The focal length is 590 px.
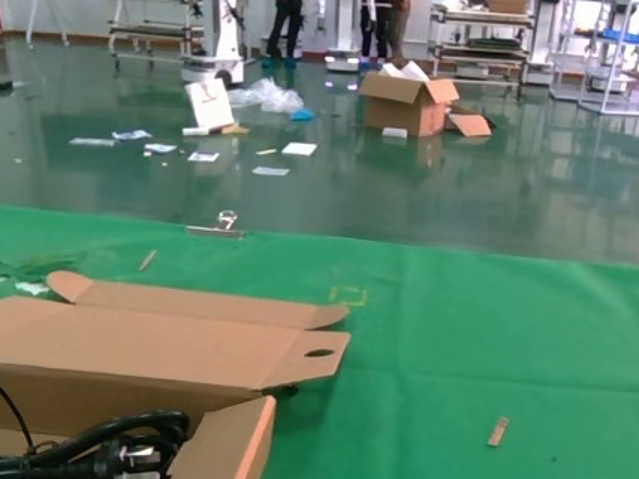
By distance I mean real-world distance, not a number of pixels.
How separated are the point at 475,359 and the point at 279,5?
5.643m

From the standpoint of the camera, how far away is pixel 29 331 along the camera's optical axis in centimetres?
48.3

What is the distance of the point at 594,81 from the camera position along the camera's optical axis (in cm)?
502.2

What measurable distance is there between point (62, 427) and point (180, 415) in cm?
9.5

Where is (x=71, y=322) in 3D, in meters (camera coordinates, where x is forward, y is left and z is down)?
(0.515, 0.208, 0.070)

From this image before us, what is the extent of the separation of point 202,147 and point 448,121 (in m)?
1.835

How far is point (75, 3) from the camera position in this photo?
5.976 m

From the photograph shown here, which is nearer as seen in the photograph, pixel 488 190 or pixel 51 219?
pixel 51 219

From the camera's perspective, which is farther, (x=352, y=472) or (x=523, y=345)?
(x=523, y=345)

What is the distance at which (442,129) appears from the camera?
13.972 ft

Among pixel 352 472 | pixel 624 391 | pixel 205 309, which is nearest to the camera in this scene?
pixel 352 472

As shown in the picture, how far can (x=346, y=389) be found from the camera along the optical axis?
483 mm

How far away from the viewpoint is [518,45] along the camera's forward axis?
516.7 centimetres

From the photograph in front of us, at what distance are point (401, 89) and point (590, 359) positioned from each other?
372.2 centimetres

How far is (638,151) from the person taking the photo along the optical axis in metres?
3.858

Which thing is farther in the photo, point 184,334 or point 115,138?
point 115,138

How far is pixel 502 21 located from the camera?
5.053 meters

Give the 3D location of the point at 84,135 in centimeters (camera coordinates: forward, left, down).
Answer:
(376.8, 143.4, -63.8)

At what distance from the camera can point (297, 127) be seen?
163.61 inches

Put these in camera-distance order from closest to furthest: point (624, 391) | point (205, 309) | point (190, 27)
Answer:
point (624, 391), point (205, 309), point (190, 27)

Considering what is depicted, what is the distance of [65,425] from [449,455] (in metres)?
0.273

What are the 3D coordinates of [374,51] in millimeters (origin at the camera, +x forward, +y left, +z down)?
(5709, -546, -1824)

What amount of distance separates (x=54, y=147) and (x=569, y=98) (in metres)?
4.157
